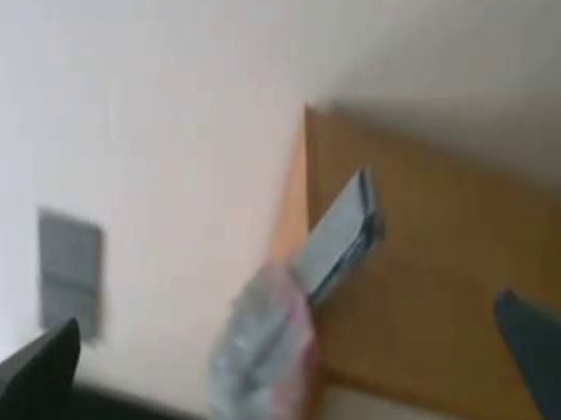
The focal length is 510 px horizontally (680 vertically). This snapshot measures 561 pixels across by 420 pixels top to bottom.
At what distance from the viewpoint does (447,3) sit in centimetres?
59.0

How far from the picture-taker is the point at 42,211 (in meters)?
0.708

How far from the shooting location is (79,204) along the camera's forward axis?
70.4 centimetres

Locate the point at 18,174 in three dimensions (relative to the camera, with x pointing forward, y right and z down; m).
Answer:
(0.686, -0.358, -0.037)

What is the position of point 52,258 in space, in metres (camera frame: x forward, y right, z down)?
(0.739, -0.338, 0.054)

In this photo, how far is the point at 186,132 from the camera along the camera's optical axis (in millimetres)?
657

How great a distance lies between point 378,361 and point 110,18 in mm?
429

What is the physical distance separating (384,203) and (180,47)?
0.274 metres

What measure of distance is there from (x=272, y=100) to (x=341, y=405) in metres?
0.340

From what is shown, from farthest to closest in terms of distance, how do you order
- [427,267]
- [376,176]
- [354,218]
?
[376,176] → [427,267] → [354,218]

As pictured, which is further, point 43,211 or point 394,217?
point 43,211

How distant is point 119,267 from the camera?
74.7 centimetres

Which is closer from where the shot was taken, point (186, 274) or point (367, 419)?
point (367, 419)

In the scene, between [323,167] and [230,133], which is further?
[230,133]

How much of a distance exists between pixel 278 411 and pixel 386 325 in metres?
0.118

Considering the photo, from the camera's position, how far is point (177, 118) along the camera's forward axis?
2.133ft

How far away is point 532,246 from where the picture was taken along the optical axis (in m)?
0.578

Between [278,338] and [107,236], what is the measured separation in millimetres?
429

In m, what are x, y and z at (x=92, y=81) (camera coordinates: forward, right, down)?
(0.632, -0.232, -0.119)

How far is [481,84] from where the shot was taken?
2.053ft

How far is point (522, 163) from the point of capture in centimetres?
66.8

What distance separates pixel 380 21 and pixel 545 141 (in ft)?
0.791

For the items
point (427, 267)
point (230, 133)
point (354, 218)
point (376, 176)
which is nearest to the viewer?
point (354, 218)
